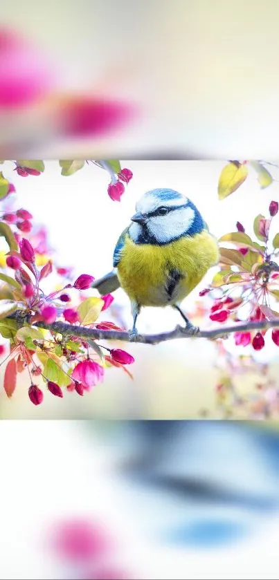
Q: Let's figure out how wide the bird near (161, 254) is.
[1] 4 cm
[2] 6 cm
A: [1] 4 cm
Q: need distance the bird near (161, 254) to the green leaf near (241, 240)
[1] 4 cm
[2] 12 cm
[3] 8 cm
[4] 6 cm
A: [1] 4 cm
